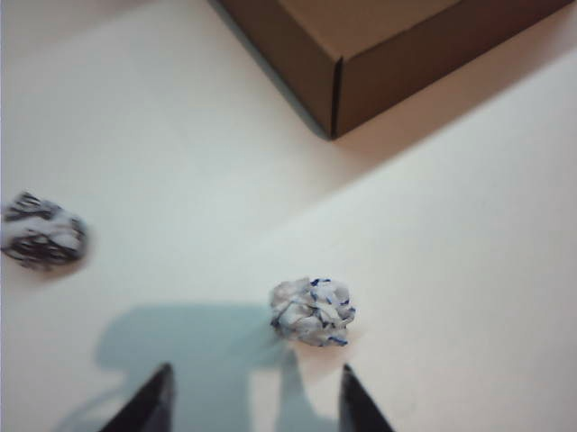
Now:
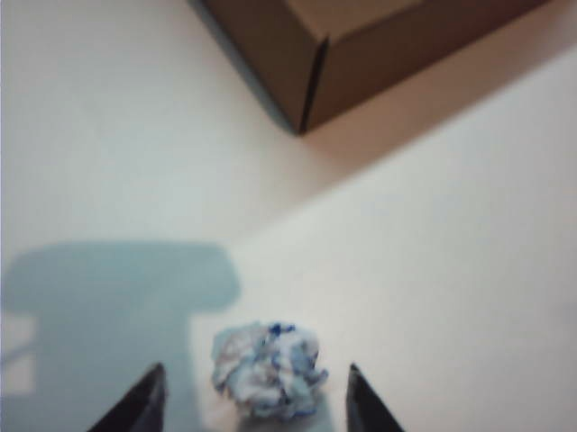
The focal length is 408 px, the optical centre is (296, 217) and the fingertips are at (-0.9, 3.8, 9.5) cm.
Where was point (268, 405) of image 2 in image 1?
[309, 328]
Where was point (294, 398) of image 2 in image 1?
[329, 322]
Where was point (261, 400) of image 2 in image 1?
[304, 324]
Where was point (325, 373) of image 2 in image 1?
[354, 311]
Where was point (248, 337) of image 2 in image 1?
[294, 287]
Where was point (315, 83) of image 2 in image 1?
[337, 93]
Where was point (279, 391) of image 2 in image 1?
[318, 318]
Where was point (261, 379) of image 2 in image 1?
[303, 308]
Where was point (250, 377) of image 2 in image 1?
[295, 308]
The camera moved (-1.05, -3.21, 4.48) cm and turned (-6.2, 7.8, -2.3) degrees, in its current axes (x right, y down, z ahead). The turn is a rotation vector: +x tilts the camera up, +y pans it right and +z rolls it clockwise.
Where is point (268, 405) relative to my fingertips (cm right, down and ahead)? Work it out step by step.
Match in image 1: (309, 328)
Lens distortion: small
Without the rotation = (309, 328) rotated by (6.2, -7.8, 2.3) degrees = (250, 282)
Disparity in y = 282 - 405 = -123 px
Pixels from centre = 282 - 217 = 65 px
Depth = (focal length * move down - pixels from centre * move ahead) / disparity = (408 * (-3.21) - 65 * 4.48) / (-123) = (-1309.68 - 291.2) / (-123) = -1600.88 / (-123) = 13.0 cm
Right of the camera = (x - centre x) * depth / focal length = (268 - 296) * 13.0 / 408 = -0.9 cm
Down from the camera = (y - centre y) * depth / focal length = (405 - 217) * 13.0 / 408 = 6.0 cm
Offset = (right, down, depth) - fingertips = (-0.9, 6.0, 13.0) - (-0.9, 3.8, 9.5) = (0.0, 2.2, 3.5) cm
Would closing now pinch that exact spot? no
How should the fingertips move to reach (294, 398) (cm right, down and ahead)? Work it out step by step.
Match in image 1: (329, 322)
Lens distortion: small
Without the rotation = (329, 322) rotated by (6.2, -7.8, 2.3) degrees = (270, 276)
Disparity in y = 276 - 398 = -122 px
Pixels from centre = 276 - 217 = 59 px
Depth = (focal length * move down - pixels from centre * move ahead) / disparity = (408 * (-3.21) - 59 * 4.48) / (-122) = (-1309.68 - 264.32) / (-122) = -1574 / (-122) = 12.9 cm
Right of the camera = (x - centre x) * depth / focal length = (294 - 296) * 12.9 / 408 = -0.1 cm
Down from the camera = (y - centre y) * depth / focal length = (398 - 217) * 12.9 / 408 = 5.7 cm
Offset = (right, down, depth) - fingertips = (-0.1, 5.7, 12.9) - (-0.9, 3.8, 9.5) = (0.8, 1.9, 3.4) cm
Would closing now pinch that exact spot? no
